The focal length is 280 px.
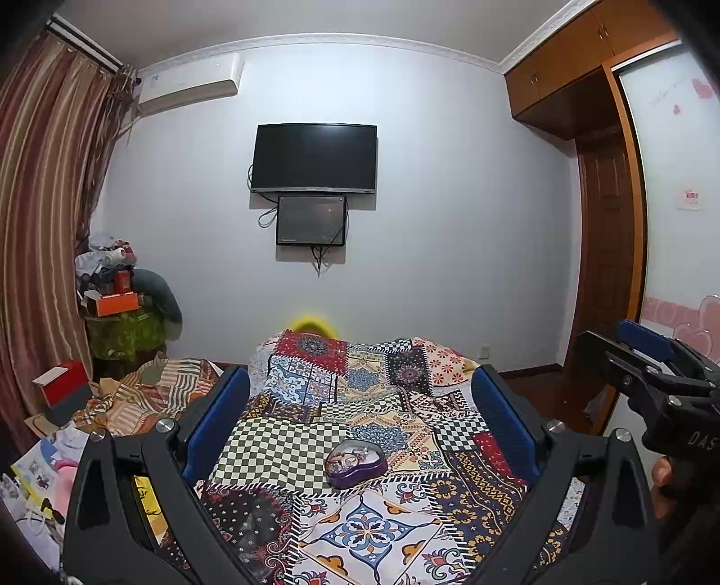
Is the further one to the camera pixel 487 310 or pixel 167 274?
pixel 487 310

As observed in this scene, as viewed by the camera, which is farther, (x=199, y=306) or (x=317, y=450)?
(x=199, y=306)

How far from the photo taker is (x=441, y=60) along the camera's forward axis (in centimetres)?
145.6

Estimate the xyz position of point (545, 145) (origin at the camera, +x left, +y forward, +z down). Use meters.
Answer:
(-1.484, 1.632, -1.167)

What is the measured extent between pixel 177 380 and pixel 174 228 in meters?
1.051

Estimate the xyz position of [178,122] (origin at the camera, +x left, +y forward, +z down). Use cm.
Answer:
(127.8, 135.4, -117.7)

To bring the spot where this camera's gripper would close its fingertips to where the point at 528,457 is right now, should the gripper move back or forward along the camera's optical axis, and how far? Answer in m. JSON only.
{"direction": "back", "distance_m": 0.064}

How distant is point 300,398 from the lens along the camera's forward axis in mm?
682

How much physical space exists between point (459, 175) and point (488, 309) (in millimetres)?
931

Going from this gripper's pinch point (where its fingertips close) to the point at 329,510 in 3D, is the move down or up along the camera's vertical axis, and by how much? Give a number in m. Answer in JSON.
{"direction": "down", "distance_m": 0.281}

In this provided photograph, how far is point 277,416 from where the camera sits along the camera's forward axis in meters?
0.533

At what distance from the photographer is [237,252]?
5.096 ft

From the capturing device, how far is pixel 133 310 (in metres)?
1.180

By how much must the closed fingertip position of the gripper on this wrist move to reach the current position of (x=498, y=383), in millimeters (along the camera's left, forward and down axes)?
(-57, -31, 4)

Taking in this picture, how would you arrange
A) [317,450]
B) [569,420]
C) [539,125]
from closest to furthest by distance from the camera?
[317,450]
[569,420]
[539,125]

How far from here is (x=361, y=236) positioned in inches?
63.61

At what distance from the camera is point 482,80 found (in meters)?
1.504

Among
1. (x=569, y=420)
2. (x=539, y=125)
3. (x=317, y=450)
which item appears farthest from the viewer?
(x=539, y=125)

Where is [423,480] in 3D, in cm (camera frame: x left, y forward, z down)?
(-9.9, 35.2, 29.8)

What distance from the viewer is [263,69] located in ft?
4.452

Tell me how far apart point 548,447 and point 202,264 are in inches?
71.90

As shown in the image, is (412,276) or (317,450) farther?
(412,276)

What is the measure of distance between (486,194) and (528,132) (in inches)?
29.41

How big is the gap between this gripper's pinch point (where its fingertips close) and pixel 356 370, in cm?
80.5

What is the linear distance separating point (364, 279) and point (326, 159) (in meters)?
0.750

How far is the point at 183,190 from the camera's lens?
144.5 cm

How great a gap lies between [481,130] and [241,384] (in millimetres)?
2073
